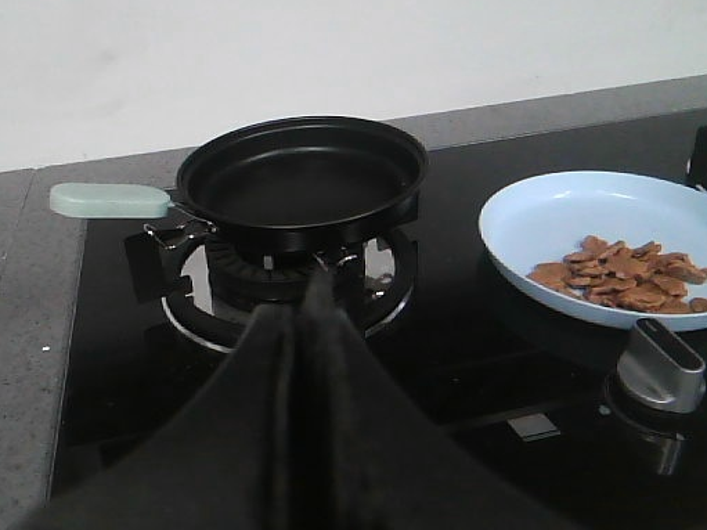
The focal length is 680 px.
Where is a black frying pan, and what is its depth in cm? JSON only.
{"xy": [310, 183], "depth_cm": 48.6}
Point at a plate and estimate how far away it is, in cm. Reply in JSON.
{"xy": [537, 217], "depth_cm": 52.0}
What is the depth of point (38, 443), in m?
0.37
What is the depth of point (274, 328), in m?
0.11
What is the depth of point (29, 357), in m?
0.43
